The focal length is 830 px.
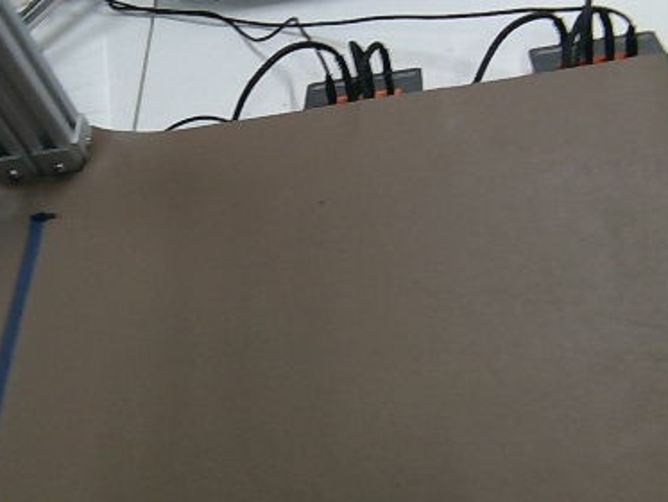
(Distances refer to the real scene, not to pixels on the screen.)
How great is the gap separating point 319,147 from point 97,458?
22.4cm

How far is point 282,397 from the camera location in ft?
1.395

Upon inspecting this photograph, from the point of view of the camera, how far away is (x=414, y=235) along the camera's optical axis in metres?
0.465

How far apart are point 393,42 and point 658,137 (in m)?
0.284

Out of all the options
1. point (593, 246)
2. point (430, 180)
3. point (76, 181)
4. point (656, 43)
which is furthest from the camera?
point (656, 43)

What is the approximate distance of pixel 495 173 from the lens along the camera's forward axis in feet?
1.570

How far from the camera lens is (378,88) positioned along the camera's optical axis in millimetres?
628

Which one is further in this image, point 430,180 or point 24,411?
point 430,180

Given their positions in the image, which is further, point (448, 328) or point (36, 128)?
point (36, 128)

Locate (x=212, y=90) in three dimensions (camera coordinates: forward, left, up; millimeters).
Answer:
(709, 105, 138)

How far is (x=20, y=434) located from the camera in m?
0.441

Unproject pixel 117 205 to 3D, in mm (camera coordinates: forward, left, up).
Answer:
(518, 137, 29)

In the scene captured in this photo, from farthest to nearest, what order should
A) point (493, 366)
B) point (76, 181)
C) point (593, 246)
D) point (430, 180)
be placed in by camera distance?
1. point (76, 181)
2. point (430, 180)
3. point (593, 246)
4. point (493, 366)

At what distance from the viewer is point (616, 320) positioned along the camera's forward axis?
0.415m

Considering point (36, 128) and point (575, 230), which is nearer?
point (575, 230)

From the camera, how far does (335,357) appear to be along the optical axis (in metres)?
0.432

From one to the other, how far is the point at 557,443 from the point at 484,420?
3.4 cm

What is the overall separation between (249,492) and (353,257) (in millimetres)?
140

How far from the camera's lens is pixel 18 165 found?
528 millimetres

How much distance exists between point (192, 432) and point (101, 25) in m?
0.504

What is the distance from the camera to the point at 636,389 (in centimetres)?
39.4

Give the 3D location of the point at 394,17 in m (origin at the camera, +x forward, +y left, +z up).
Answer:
(0.684, -0.050, 0.193)

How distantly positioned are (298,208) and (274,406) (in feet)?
0.408
